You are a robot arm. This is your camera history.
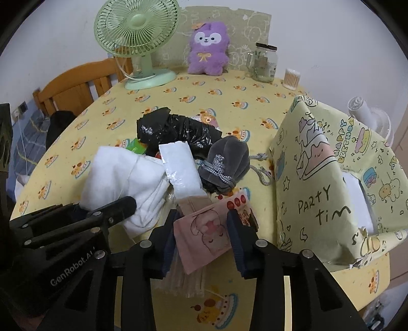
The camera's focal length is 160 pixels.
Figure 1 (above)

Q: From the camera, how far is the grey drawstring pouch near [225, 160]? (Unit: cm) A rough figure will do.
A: 14 cm.
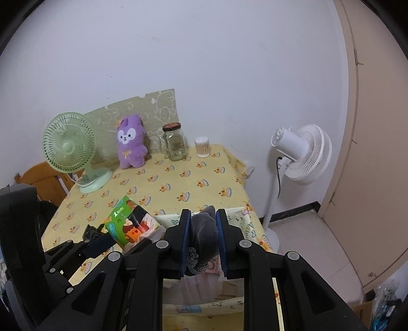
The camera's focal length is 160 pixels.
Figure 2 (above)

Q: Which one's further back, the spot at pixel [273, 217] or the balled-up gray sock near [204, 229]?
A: The spot at pixel [273, 217].
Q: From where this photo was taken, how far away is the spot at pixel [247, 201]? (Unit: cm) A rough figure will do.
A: 39 cm.
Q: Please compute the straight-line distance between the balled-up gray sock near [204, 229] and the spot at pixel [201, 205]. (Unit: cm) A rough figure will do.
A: 30 cm.
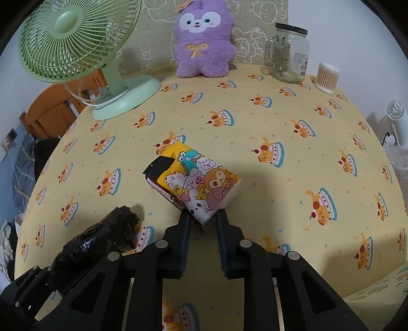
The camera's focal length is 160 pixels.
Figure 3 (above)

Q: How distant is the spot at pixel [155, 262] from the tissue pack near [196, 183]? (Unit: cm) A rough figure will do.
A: 7 cm.
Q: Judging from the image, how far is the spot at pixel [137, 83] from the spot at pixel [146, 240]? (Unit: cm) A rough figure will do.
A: 32 cm.
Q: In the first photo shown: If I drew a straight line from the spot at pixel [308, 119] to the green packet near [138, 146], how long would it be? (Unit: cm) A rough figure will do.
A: 18 cm.
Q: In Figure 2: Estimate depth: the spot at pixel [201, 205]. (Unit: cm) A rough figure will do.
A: 40 cm.
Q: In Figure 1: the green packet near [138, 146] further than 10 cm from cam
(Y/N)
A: Y.
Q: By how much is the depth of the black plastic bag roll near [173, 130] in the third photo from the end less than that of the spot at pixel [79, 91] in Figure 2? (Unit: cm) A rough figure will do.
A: 33 cm.
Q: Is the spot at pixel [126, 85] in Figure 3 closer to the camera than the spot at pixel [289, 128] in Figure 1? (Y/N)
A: N.
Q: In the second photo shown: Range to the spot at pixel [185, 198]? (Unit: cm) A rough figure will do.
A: 43 cm.
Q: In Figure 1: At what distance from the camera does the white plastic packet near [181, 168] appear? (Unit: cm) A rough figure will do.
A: 14 cm.
